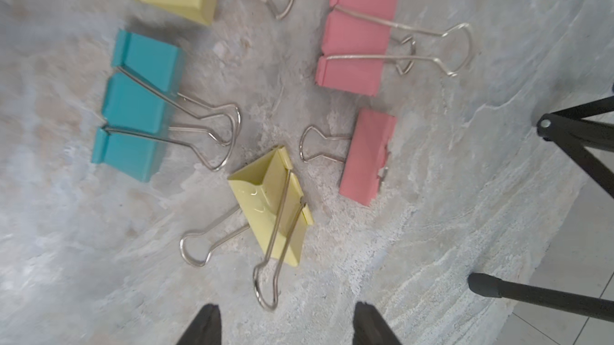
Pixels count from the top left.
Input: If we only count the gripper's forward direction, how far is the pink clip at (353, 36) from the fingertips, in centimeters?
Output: Roughly 9.9 centimetres
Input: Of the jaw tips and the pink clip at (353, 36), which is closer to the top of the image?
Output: The pink clip at (353, 36)
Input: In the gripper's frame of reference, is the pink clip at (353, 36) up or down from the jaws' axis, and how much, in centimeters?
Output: Up: 6.3 centimetres
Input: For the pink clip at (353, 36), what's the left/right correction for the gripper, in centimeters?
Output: Right: 3.2 centimetres
